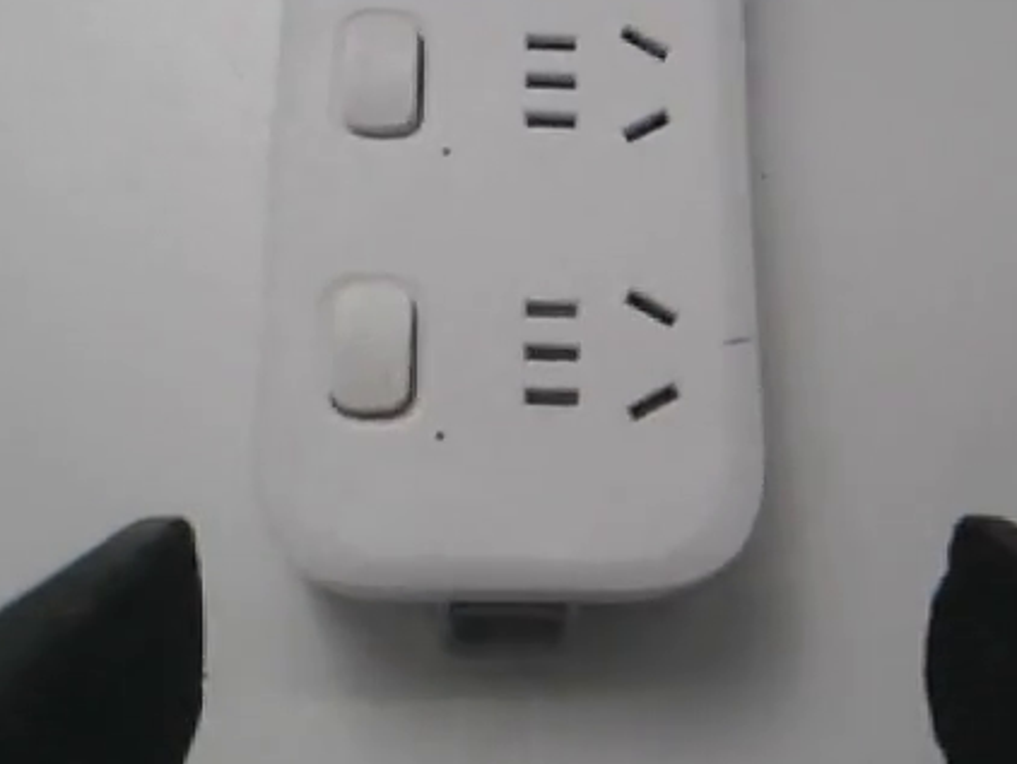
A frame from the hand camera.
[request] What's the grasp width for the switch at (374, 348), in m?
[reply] 0.012 m
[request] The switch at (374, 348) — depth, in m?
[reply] 0.168 m
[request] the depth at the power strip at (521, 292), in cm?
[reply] 17.2 cm
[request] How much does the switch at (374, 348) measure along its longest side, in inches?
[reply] 0.8 in
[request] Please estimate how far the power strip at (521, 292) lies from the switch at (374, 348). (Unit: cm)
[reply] 2.3 cm
